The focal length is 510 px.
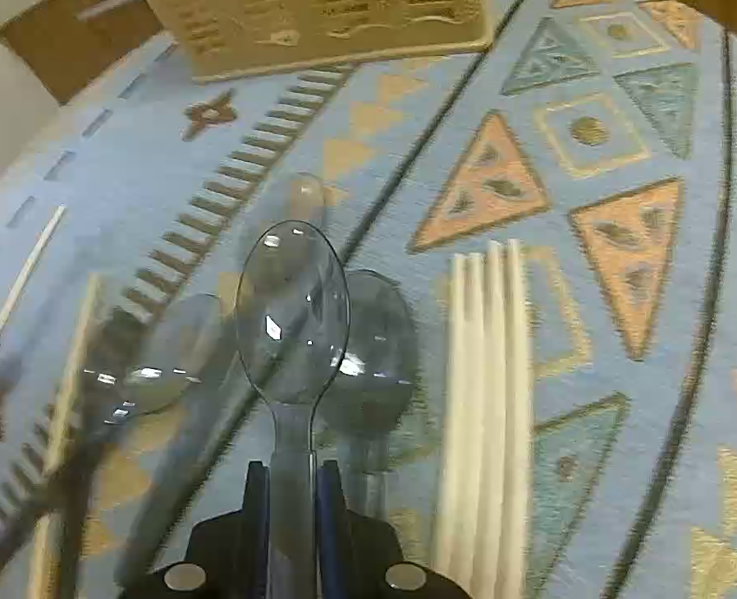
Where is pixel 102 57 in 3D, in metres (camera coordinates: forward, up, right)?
(0.523, 0.321, -0.319)

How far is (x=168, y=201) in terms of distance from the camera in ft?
0.771

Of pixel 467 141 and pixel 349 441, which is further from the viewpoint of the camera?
pixel 467 141

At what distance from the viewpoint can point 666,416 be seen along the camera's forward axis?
136mm

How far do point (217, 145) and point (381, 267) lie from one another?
12.6cm

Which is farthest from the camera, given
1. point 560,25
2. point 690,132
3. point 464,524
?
point 560,25

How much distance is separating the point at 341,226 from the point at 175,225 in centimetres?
8.4

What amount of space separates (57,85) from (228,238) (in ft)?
1.932

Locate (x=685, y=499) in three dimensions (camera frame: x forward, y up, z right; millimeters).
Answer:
(122, -55, 99)

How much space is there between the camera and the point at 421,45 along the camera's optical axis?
9.83 inches

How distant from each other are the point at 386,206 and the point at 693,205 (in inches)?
5.07

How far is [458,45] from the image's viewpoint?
0.245 m

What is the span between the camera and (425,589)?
0.070 metres

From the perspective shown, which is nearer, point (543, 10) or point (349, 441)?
point (349, 441)

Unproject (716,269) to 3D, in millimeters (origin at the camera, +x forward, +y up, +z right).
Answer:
(156, 15, 132)

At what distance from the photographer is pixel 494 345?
0.158m

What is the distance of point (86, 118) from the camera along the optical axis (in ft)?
1.034

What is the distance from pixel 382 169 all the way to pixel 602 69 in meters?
0.135

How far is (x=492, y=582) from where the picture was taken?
0.121m

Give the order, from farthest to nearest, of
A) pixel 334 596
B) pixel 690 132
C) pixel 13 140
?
1. pixel 13 140
2. pixel 690 132
3. pixel 334 596

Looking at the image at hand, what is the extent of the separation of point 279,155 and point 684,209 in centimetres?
18.2

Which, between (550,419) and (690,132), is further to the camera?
(690,132)

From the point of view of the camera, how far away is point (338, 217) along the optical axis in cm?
20.3
